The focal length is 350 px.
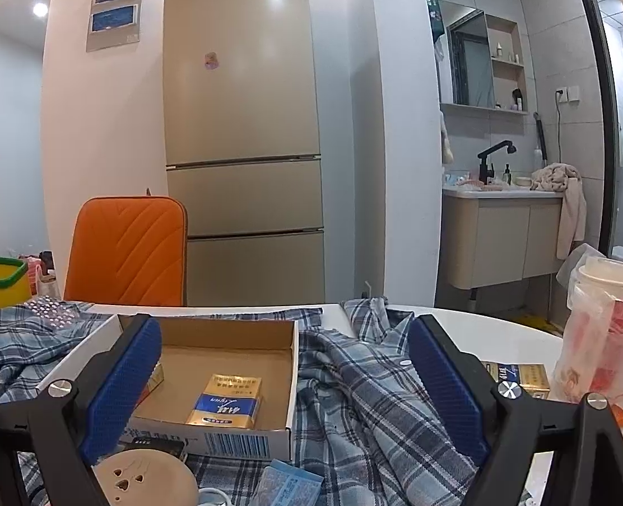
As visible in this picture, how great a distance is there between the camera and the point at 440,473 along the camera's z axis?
186 mm

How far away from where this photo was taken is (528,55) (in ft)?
5.113

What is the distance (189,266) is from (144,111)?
87.8 cm

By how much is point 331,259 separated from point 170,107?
1079 millimetres

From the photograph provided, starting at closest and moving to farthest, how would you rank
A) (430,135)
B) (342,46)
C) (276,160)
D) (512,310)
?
(276,160)
(430,135)
(342,46)
(512,310)

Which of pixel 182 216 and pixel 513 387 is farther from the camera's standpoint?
pixel 182 216

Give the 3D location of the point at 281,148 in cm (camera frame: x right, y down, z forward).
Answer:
(-9.6, -34.1, 108.3)

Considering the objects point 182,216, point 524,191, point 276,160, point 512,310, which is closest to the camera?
point 182,216

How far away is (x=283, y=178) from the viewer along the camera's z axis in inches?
43.64

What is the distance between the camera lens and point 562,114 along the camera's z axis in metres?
1.464

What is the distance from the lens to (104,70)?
4.388 ft

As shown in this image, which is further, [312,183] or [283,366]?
[312,183]

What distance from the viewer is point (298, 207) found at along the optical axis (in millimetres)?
1140

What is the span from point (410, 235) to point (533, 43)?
1595mm

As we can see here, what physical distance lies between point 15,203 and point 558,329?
4.294 m

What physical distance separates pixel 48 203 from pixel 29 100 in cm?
188.6

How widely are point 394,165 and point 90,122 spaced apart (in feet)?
4.875

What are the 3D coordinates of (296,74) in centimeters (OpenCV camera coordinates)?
(-4.4, -58.6, 102.7)

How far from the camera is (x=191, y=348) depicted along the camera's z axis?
1.322ft

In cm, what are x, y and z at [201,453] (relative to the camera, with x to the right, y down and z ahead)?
(-8.5, 16.6, 23.7)

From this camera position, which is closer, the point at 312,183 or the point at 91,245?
the point at 91,245

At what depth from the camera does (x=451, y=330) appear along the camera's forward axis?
1.451ft

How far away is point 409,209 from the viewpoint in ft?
4.163
